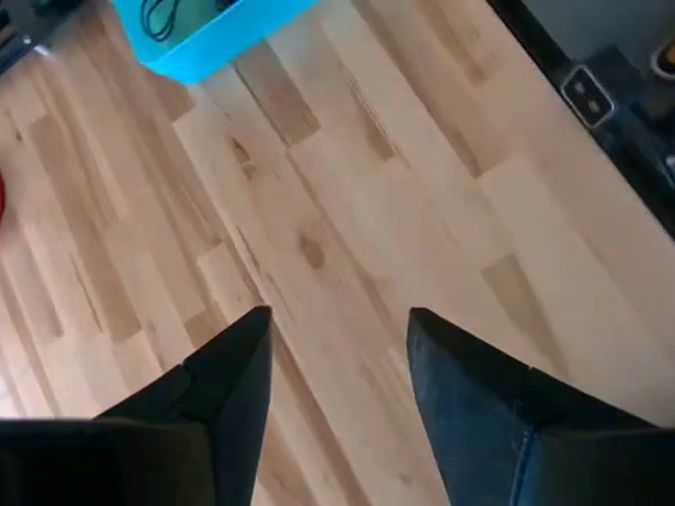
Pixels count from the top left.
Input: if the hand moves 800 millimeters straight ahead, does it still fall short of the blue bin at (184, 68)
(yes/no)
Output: No
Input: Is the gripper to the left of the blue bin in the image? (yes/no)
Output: No
